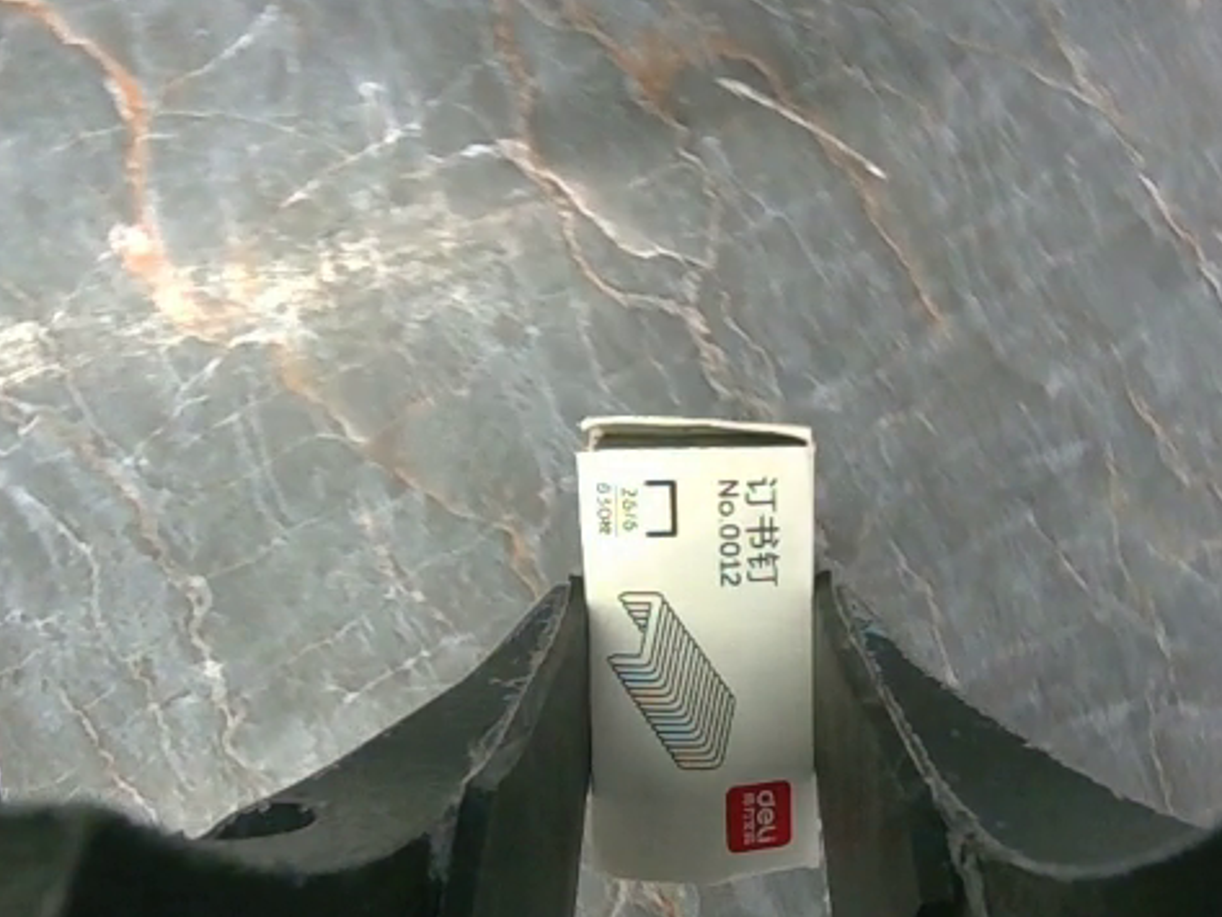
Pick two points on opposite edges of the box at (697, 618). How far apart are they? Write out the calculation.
Physical span ≈ 5.8 cm
Endpoints: (696, 418), (700, 881)
Apparent span = √((700 - 696)² + (881 - 418)²) = 463 px
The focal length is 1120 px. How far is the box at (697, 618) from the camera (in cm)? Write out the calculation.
Distance = focal length · physical span / apparent span = 1120 · 5.8 / 463 = 14.0 cm
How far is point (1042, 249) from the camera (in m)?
0.201
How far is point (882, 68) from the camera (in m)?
0.199
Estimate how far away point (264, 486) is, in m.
0.186
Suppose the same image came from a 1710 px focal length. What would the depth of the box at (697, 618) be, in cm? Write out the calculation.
Distance = focal length · physical span / apparent span = 1710 · 5.8 / 463 = 21.4 cm
